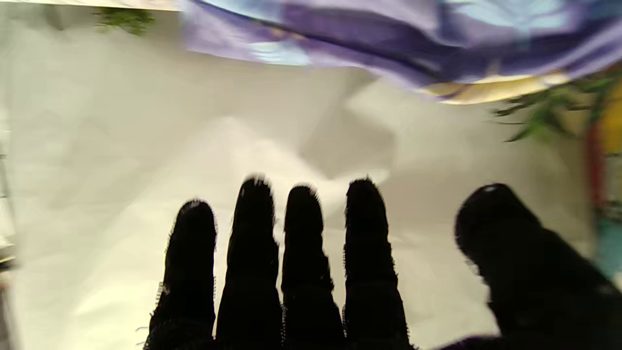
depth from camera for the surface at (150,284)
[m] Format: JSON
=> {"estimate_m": 0.661}
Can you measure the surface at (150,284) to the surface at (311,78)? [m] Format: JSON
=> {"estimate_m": 0.661}
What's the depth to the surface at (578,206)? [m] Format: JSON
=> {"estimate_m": 0.789}
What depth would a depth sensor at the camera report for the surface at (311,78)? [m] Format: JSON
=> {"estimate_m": 0.686}
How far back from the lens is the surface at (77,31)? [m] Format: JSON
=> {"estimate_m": 0.560}
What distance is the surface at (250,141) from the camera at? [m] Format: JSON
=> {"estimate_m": 0.644}
